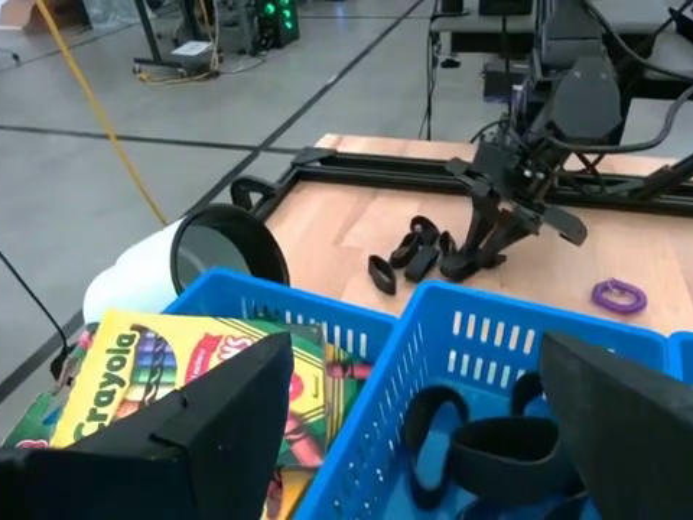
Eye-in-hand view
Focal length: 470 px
hey which is further back, the surface at (332, 227) or the surface at (137, 221)
Reply in plain English.
Answer:
Of the surface at (332, 227) and the surface at (137, 221), the camera is farther from the surface at (137, 221).
Which object, the surface at (38, 377) or the surface at (685, 230), has more distance to the camera? Reply in plain English.
Answer:
As for the surface at (38, 377) and the surface at (685, 230), the farther away is the surface at (38, 377).
Depth estimate for the surface at (491, 55), please. Reply in plain English.
Answer:
The surface at (491, 55) has a depth from the camera of 0.98 meters.
